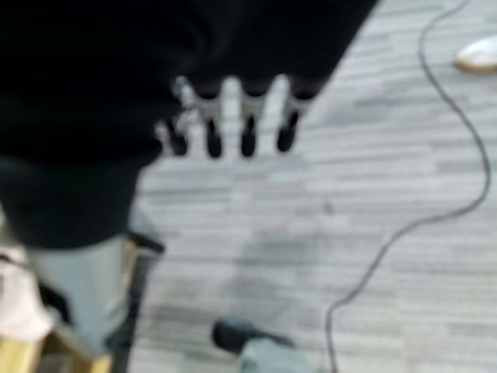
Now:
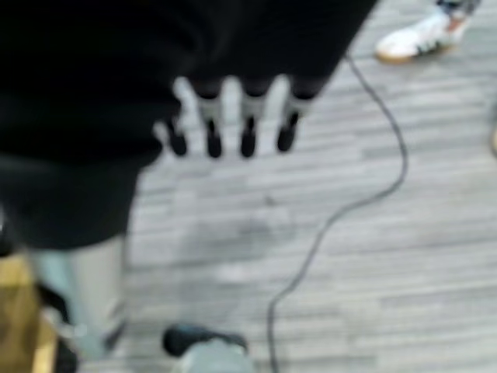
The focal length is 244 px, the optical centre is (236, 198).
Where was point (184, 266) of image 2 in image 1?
[238, 263]
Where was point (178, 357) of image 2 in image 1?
[228, 350]
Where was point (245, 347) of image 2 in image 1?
[295, 352]
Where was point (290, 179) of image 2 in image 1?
[352, 188]
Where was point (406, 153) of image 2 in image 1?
[489, 169]
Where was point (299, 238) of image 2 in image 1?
[359, 250]
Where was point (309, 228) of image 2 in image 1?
[371, 240]
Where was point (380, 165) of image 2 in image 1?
[458, 180]
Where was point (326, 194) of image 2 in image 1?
[393, 206]
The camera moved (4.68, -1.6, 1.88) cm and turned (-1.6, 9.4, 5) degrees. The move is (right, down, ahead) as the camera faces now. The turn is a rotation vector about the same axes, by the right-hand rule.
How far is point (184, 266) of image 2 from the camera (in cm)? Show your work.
Match in image 1: (238, 263)
Lens distortion: small
Without the rotation = (238, 263) rotated by (1.6, -9.4, -5) degrees = (203, 258)
Disparity in x = 203 - 184 = 19 px
Pixels from centre = 203 - 236 = -33 px
Depth = (focal length × move right - pixels from centre × move ahead) / disparity = (244 × 4.68 - (-33) × 1.88) / 19 = (1141.92 - (-62.04)) / 19 = 1203.96 / 19 = 63.4 cm
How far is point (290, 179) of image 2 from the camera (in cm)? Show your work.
Match in image 1: (352, 188)
Lens distortion: small
Without the rotation = (352, 188) rotated by (1.6, -9.4, -5) degrees = (305, 174)
Disparity in x = 305 - 290 = 15 px
Pixels from centre = 305 - 236 = 69 px
Depth = (focal length × move right - pixels from centre × move ahead) / disparity = (244 × 4.68 - 69 × 1.88) / 15 = (1141.92 - 129.72) / 15 = 1012.2 / 15 = 67.5 cm
